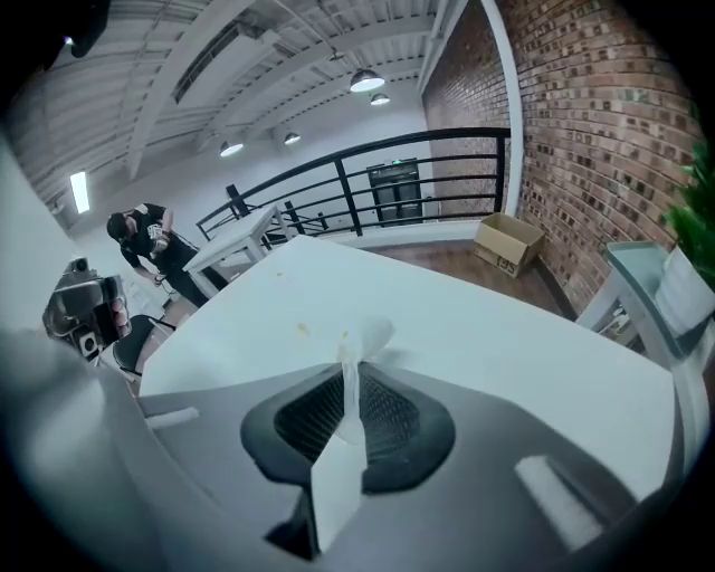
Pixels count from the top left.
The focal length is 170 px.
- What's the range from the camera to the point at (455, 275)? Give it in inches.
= 44.8
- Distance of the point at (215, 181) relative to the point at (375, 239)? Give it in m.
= 4.915
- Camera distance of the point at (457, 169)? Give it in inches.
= 96.5
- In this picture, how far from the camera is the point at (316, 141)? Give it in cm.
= 437.2
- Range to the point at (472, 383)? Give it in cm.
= 12.0
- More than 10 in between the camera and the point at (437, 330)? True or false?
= false
